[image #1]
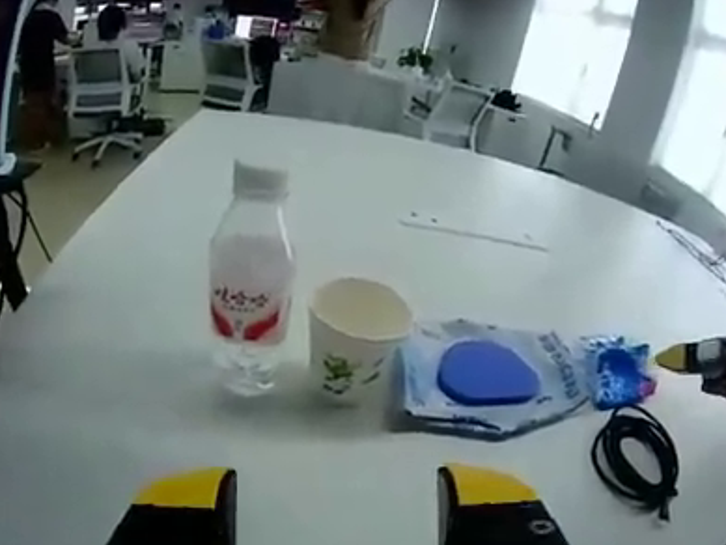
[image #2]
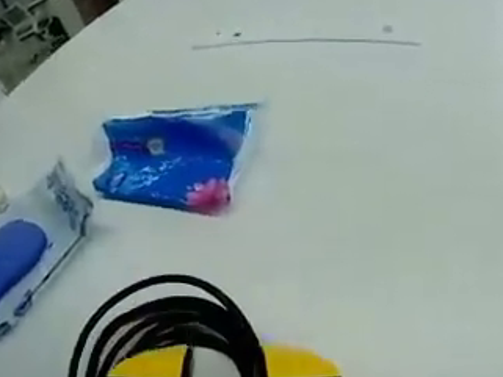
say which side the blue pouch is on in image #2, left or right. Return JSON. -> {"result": "left"}
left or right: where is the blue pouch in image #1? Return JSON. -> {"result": "right"}
